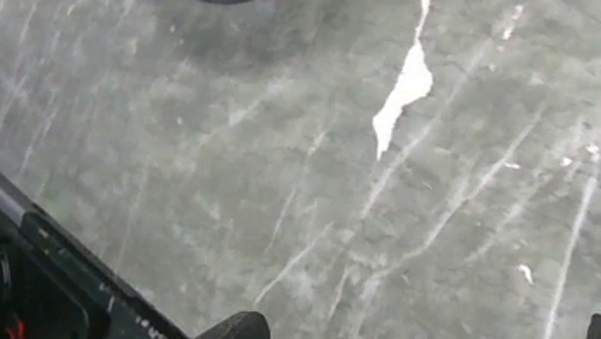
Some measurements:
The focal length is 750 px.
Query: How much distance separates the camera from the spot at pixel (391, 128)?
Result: 24.9 centimetres
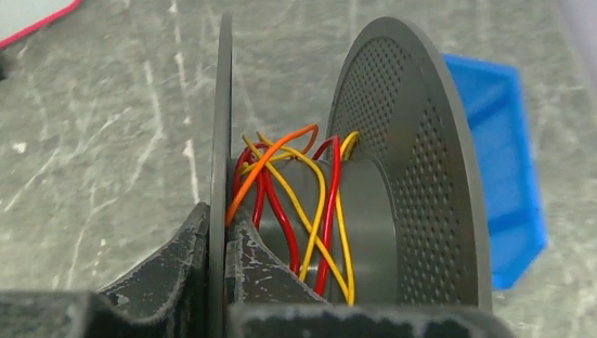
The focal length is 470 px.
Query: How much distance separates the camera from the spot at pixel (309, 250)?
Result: 16.1 centimetres
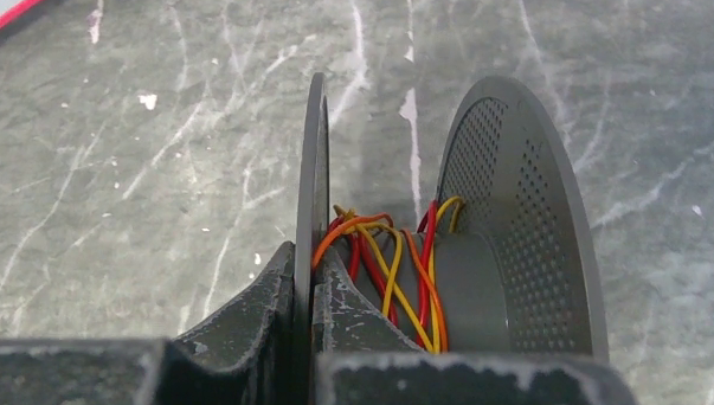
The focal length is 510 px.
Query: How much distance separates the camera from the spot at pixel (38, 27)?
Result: 36.4 centimetres
